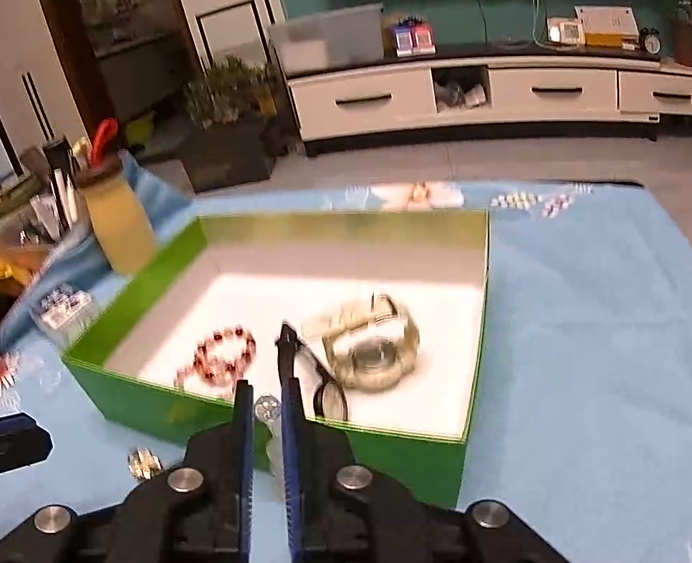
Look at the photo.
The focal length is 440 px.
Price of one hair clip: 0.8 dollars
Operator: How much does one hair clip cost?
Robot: One hair clip costs 0.8 dollars.
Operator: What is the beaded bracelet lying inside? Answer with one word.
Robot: Box
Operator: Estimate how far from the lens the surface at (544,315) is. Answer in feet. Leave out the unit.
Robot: 1.1
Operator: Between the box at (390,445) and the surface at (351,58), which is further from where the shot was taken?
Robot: surface at (351,58)
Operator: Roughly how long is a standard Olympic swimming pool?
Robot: 50 metres
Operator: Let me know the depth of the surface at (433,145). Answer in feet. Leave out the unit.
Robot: 6.1
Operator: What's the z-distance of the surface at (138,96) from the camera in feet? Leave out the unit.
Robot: 9.7
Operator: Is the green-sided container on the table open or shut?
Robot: Open at the top
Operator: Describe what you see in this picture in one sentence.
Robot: A gripper reaches over a table with a blue cloth, where a green-sided box holds a beaded bracelet, a pale watch and a dark-framed item like glasses, with a low white cabinet in the background.
